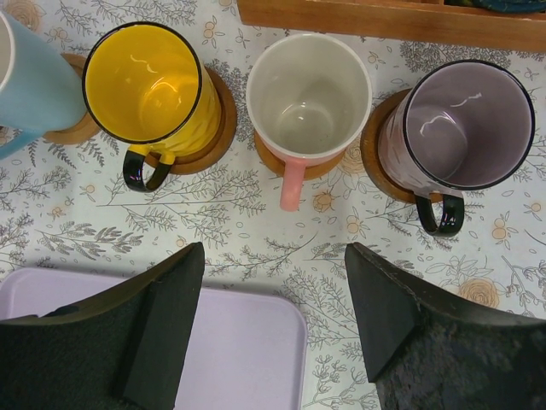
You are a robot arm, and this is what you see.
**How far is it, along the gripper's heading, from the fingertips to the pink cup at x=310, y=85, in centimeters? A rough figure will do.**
18 centimeters.

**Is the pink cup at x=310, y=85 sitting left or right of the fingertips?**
Right.

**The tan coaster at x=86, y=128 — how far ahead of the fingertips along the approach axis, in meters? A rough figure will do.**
0.19 meters.

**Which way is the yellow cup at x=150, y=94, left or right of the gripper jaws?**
Left.

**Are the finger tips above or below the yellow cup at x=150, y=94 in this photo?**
Below.

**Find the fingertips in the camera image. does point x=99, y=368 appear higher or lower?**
Lower.

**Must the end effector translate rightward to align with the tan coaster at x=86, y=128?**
No.

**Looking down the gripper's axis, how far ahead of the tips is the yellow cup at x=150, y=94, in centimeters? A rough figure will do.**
20 centimeters.

